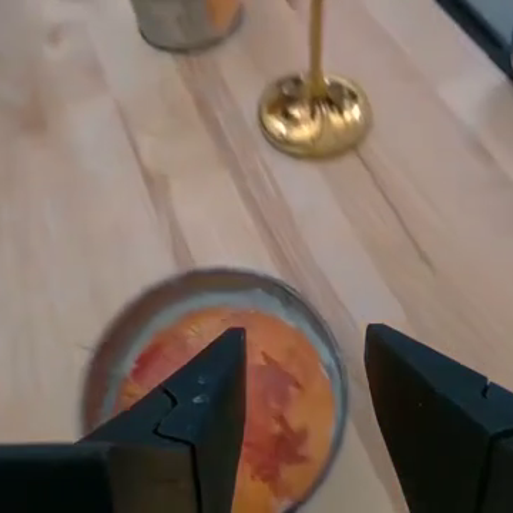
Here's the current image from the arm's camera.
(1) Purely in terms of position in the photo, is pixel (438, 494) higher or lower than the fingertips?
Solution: lower
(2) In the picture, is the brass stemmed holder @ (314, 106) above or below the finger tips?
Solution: above
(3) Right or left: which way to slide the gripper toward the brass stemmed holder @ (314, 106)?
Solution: right
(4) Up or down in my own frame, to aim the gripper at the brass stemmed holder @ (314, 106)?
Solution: up
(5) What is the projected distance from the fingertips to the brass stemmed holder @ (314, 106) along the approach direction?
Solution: 7.6 in
